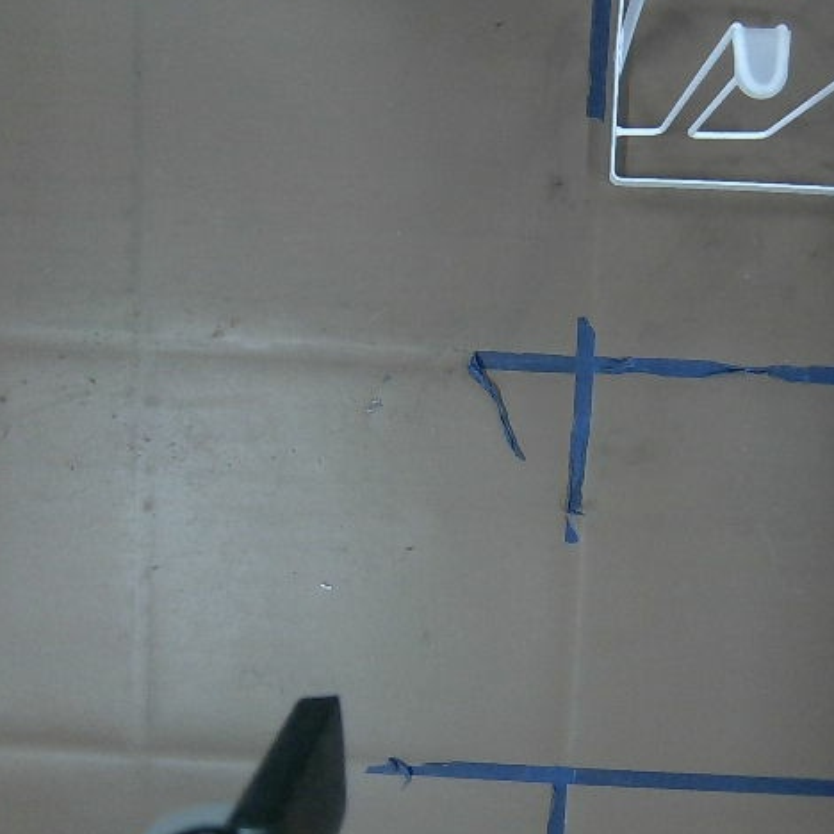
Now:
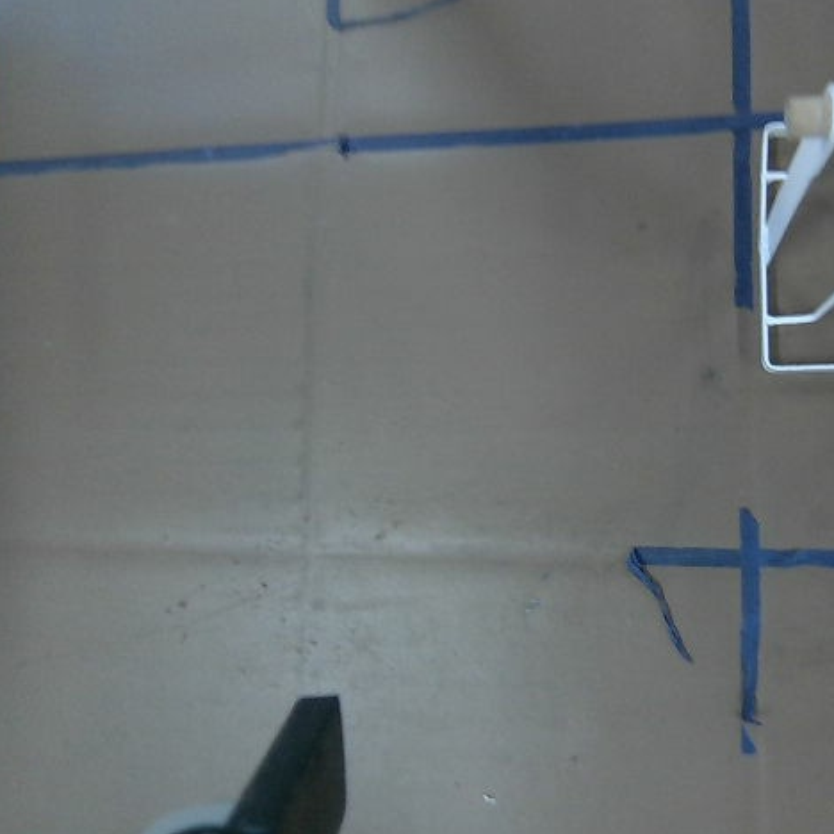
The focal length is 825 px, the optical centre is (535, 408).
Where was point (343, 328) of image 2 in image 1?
[175, 111]
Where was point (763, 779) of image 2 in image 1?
[584, 566]
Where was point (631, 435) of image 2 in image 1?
[477, 241]
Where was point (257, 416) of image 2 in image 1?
[80, 201]
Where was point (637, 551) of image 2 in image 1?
[477, 355]
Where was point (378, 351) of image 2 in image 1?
[215, 139]
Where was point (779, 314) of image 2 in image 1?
[628, 126]
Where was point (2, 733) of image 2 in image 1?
out of view
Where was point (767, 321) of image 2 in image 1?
[616, 132]
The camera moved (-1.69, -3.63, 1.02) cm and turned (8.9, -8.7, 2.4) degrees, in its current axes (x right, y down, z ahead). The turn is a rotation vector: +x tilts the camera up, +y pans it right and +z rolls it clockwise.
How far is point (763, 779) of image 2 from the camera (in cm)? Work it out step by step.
Same point in image 1: (584, 566)
Lens distortion: small
Without the rotation = (584, 566) rotated by (-8.9, 8.7, -2.4) degrees = (727, 704)
Shift in y = 704 - 779 = -75 px
Pixels from centre = 704 - 408 = 296 px
Depth = (focal length * move down - pixels from centre * move ahead) / shift = (825 * (-3.63) - 296 * 1.02) / (-75) = (-2994.75 - 301.92) / (-75) = -3296.67 / (-75) = 44.0 cm
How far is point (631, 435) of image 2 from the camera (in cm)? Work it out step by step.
Same point in image 1: (477, 241)
Lens distortion: small
Without the rotation = (477, 241) rotated by (-8.9, 8.7, -2.4) degrees = (598, 371)
Shift in y = 371 - 435 = -64 px
Pixels from centre = 371 - 408 = -37 px
Depth = (focal length * move down - pixels from centre * move ahead) / shift = (825 * (-3.63) - (-37) * 1.02) / (-64) = (-2994.75 - (-37.74)) / (-64) = -2957.01 / (-64) = 46.2 cm
